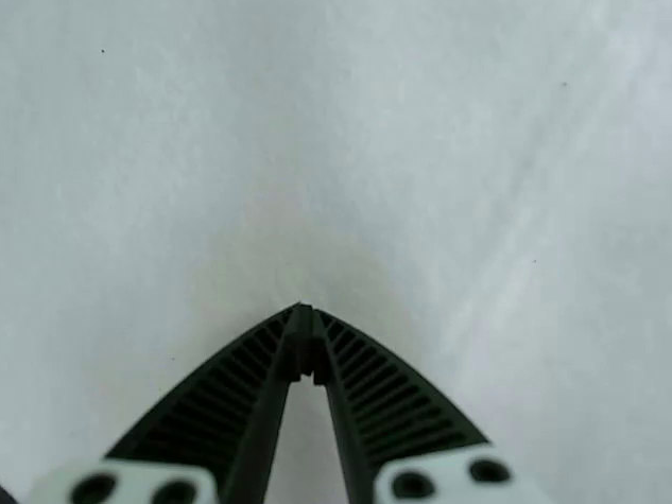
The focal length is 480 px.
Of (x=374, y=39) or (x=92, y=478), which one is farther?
(x=374, y=39)

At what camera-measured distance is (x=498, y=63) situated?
5.47 inches

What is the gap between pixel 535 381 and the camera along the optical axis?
126mm

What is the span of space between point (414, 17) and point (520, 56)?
0.115ft

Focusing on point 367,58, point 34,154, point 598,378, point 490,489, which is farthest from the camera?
point 34,154

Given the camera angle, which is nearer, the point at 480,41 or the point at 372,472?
the point at 372,472

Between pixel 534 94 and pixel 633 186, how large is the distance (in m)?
0.036

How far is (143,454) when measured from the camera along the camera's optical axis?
3.18 inches

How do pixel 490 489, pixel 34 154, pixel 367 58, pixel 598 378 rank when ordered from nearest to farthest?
pixel 490 489, pixel 598 378, pixel 367 58, pixel 34 154

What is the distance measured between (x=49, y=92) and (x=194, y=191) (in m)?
0.087

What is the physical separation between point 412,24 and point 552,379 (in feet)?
0.364

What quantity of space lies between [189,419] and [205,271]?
0.268 feet

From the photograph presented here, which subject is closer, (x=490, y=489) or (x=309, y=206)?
(x=490, y=489)

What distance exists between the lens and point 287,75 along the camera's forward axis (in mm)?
162

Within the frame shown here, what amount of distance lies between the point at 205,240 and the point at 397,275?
0.069 meters

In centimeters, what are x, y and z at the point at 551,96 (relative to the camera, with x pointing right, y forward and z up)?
(6.0, 13.3, 4.3)

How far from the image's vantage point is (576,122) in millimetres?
130

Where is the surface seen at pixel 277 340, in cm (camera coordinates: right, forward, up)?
(-1.4, 11.5, -2.1)

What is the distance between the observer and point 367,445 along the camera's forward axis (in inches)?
3.27

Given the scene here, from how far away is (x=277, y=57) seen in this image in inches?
6.46

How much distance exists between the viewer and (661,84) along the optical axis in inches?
4.90

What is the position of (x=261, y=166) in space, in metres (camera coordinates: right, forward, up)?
(-0.025, 0.161, 0.029)

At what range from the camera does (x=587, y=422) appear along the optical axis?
121 millimetres
